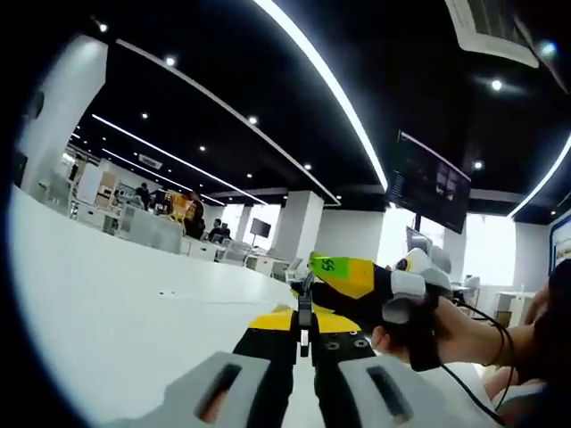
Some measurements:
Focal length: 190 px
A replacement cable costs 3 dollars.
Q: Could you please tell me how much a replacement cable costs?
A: 3 dollars
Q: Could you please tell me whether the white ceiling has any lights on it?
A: The ceiling is black, and it has lights.
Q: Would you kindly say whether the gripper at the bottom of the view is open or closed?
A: Closed, or nearly so
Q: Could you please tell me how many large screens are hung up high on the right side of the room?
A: One
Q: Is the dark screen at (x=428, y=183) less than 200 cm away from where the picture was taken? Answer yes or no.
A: Yes.
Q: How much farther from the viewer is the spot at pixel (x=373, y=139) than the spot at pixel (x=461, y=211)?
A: Approx. 178 cm.
